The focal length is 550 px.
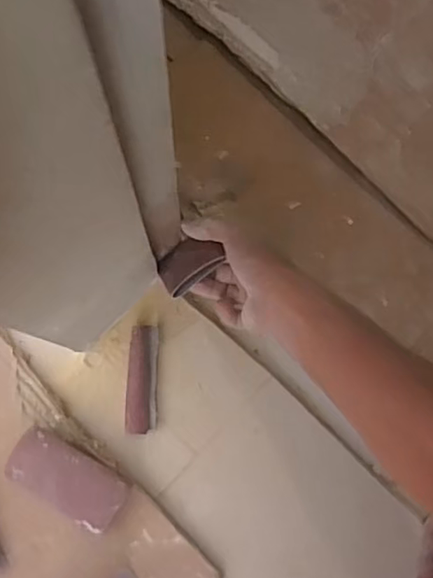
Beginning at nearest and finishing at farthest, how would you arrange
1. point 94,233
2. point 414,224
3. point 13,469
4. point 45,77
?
1. point 45,77
2. point 94,233
3. point 13,469
4. point 414,224

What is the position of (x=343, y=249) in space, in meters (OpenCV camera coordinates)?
(0.132, -0.040, 0.561)

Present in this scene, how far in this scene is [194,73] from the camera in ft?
1.895

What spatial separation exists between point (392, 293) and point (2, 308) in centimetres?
38.7

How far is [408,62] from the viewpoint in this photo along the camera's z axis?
0.578 meters

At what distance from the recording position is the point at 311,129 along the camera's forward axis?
1.836 feet

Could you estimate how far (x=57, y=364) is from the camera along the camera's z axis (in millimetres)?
521

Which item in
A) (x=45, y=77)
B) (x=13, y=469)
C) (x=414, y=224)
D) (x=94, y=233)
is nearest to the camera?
(x=45, y=77)

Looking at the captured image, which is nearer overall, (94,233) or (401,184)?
(94,233)

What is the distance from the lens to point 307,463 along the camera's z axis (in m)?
0.512

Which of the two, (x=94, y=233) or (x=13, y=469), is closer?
(x=94, y=233)

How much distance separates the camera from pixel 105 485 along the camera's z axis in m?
0.476

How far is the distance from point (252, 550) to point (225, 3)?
545mm

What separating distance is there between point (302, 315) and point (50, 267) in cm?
17.6

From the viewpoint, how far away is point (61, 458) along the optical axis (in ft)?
1.561

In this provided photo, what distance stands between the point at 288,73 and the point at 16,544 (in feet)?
1.682

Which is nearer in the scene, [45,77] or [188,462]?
[45,77]

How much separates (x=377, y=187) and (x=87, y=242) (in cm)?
35.1

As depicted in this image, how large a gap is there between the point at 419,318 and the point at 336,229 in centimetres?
12.4

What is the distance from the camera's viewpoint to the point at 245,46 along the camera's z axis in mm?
573

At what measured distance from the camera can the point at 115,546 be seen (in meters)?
0.485

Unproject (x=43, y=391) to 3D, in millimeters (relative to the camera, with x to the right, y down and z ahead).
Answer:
(-156, 95, 509)

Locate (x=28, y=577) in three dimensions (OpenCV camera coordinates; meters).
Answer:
(-0.165, 0.255, 0.479)
